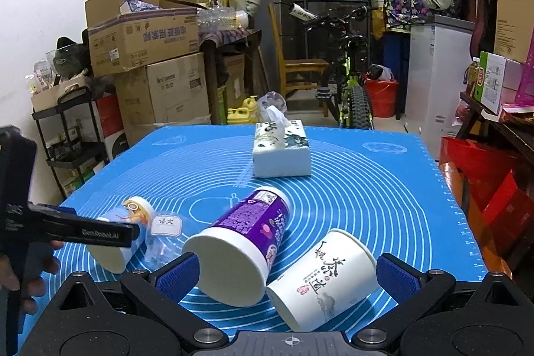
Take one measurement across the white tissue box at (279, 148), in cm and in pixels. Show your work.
Physical size: about 8.6 cm
Opposite edges: (252, 150), (309, 147)
Apparent size = sqrt((309 - 252)^2 + (150 - 147)^2) = 57 px
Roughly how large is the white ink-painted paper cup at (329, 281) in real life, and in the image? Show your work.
Physical size: about 8.6 cm
Opposite edges: (284, 321), (367, 248)
Apparent size = sqrt((367 - 284)^2 + (321 - 248)^2) = 111 px
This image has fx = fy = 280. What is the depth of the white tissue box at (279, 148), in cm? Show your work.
Depth = focal length * physical size / apparent size = 280 * 8.6 / 57 = 42.2 cm
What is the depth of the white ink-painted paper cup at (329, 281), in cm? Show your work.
Depth = focal length * physical size / apparent size = 280 * 8.6 / 111 = 21.7 cm
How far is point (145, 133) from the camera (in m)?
1.06
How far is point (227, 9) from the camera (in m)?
1.22
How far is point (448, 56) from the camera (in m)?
1.10
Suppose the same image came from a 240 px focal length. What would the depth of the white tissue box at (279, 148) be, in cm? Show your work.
Depth = focal length * physical size / apparent size = 240 * 8.6 / 57 = 36.2 cm
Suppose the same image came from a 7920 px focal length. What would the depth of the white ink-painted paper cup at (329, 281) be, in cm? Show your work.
Depth = focal length * physical size / apparent size = 7920 * 8.6 / 111 = 613.6 cm
